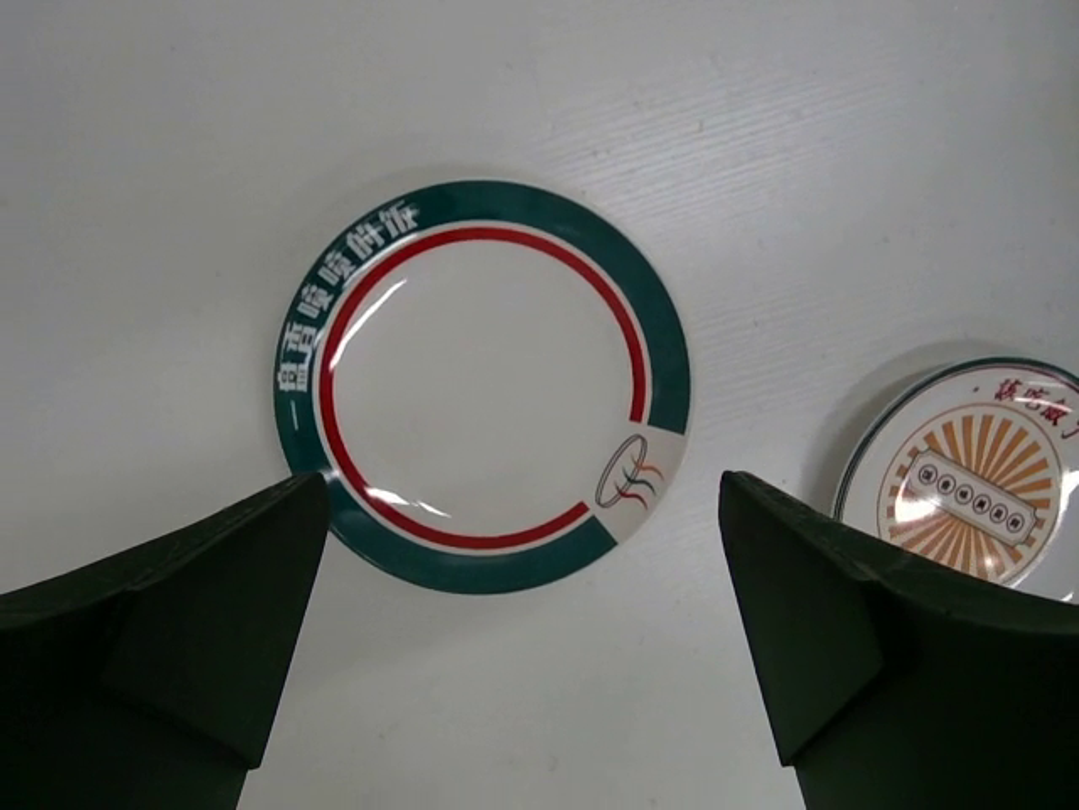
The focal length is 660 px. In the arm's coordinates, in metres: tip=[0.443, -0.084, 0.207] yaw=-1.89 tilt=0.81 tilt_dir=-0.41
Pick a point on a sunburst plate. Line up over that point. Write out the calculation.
Sunburst plate: at (987, 481)
Spot straight below the gripper: (497, 416)
Gap right in the picture ~ 0.272 m
Gap up in the picture ~ -0.041 m
Picture right, in the arm's axes = (cos(yaw), sin(yaw)) = (cos(-1.89), sin(-1.89)) = (-0.314, -0.949)
Picture up, in the arm's axes = (-sin(yaw), cos(yaw)) = (0.949, -0.314)
Move = gap right * picture right + gap up * picture up = 0.272 * (-0.314, -0.949) + (-0.041) * (0.949, -0.314) = (-0.124, -0.245) m
Goal = tip + move = (0.443, -0.084) + (-0.124, -0.245) = (0.319, -0.329) m
Length of the move = sqrt((-0.124)**2 + (-0.245)**2) = 0.275 m
Lined up before moving (within 0.02 m)? 0.275 >= 0.02, so no
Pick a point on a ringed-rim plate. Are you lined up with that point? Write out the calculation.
Ringed-rim plate: at (479, 385)
Spot straight below the gripper: (497, 416)
Gap right in the picture ~ -0.008 m
Gap up in the picture ~ 0.016 m
Picture right, in the arm's axes = (cos(yaw), sin(yaw)) = (cos(-1.89), sin(-1.89)) = (-0.314, -0.949)
Picture up, in the arm's axes = (-sin(yaw), cos(yaw)) = (0.949, -0.314)
Move = gap right * picture right + gap up * picture up = -0.008 * (-0.314, -0.949) + 0.016 * (0.949, -0.314) = (0.018, 0.003) m
Goal = tip + move = (0.443, -0.084) + (0.018, 0.003) = (0.461, -0.081) m
Length of the move = sqrt(0.018**2 + 0.003**2) = 0.018 m
Lined up (within 0.02 m)? 0.018 < 0.02, so yes
